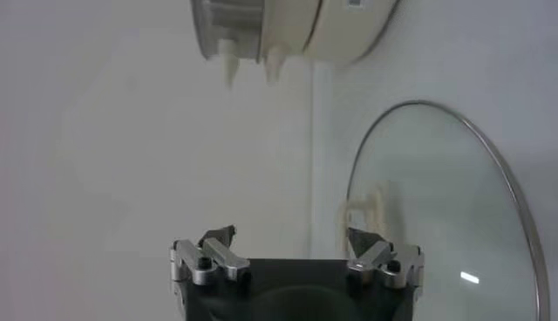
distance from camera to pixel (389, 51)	33.5 centimetres
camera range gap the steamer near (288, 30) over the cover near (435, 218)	6.7 centimetres
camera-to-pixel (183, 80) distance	64.8 centimetres
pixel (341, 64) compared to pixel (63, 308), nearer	pixel (341, 64)
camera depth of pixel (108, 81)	63.4 centimetres
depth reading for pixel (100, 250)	63.0 centimetres
